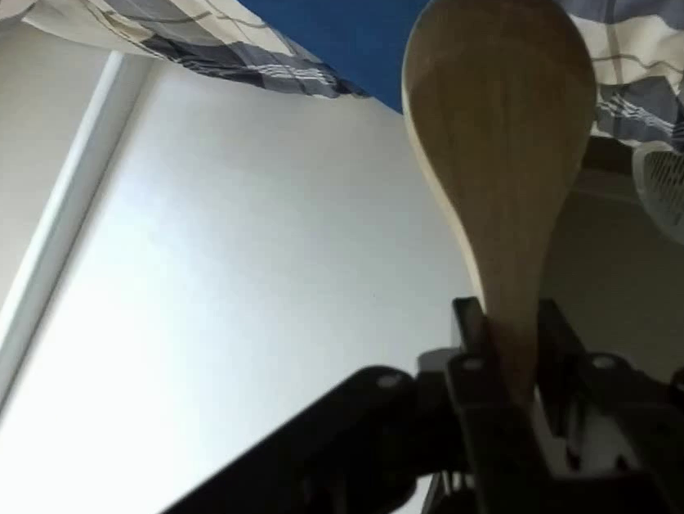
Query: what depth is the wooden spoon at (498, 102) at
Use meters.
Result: 0.154 meters
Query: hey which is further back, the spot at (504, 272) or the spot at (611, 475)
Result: the spot at (504, 272)
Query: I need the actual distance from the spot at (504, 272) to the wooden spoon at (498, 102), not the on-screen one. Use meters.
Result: 0.045 meters
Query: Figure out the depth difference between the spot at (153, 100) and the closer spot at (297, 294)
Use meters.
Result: 0.183 meters
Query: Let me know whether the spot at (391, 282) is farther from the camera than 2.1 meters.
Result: no
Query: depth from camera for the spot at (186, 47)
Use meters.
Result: 1.095 meters
